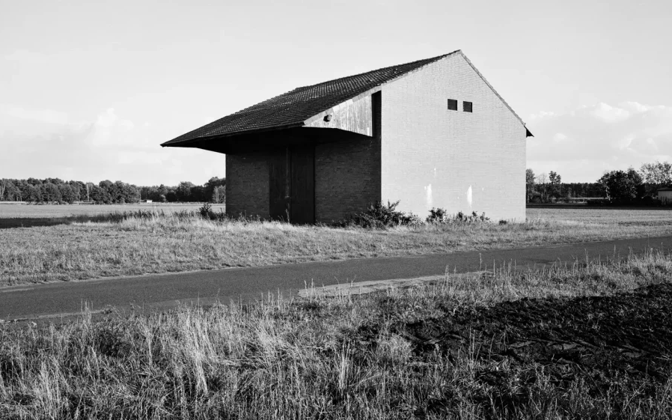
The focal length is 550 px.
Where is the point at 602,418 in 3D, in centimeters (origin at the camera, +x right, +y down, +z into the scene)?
(187, 146, 390)

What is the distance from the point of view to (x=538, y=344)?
17.5 feet

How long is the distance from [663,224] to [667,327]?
26.5m

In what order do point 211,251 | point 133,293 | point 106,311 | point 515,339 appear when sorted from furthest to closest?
point 211,251 > point 133,293 > point 106,311 > point 515,339

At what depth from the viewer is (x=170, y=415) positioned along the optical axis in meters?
3.94

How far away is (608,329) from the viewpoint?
5.91m

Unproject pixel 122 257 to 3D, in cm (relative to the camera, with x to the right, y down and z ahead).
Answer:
(-483, 107, 1253)

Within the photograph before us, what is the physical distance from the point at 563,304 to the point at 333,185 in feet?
57.1

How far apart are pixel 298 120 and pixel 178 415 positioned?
1772 cm

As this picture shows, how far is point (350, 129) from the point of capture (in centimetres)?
2161

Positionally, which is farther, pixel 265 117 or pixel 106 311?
pixel 265 117

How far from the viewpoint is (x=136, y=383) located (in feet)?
14.7

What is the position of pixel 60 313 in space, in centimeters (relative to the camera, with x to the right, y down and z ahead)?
(-365, 137, 735)

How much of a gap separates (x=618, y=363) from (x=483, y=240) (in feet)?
42.6

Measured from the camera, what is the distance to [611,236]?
20126 millimetres

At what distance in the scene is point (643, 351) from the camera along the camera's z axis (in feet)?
17.2

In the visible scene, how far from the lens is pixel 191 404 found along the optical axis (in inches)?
162

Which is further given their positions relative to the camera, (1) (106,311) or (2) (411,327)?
(1) (106,311)

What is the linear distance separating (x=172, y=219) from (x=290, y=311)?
60.3 feet

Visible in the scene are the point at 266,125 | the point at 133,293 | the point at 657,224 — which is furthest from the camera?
the point at 657,224

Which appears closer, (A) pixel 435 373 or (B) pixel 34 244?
(A) pixel 435 373

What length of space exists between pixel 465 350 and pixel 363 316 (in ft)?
5.45

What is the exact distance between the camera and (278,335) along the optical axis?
5451 millimetres
